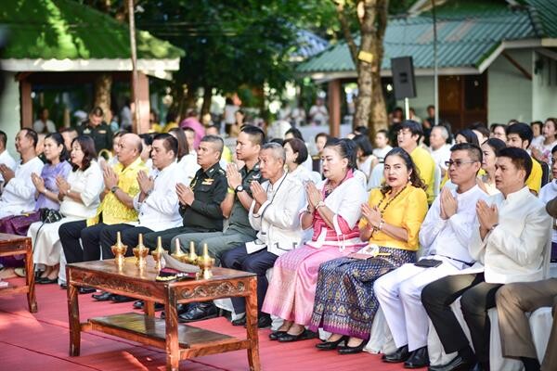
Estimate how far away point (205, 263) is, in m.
6.879
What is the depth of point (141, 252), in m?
7.555
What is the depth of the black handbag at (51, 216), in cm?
1160.2
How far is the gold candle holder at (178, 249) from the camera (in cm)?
744.5
